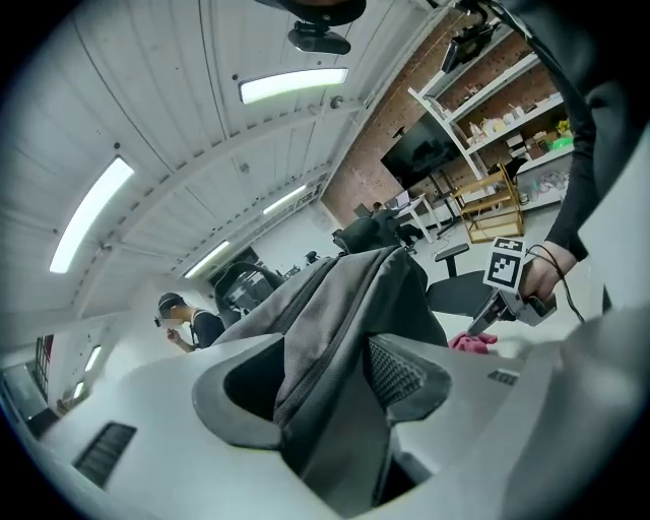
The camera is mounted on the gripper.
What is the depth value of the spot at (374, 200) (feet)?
12.1ft from the camera.

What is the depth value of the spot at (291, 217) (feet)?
15.4ft from the camera.

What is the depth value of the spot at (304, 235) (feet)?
15.4ft from the camera.

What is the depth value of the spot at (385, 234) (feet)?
3.4ft from the camera.

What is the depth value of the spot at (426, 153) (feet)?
5.9ft from the camera.

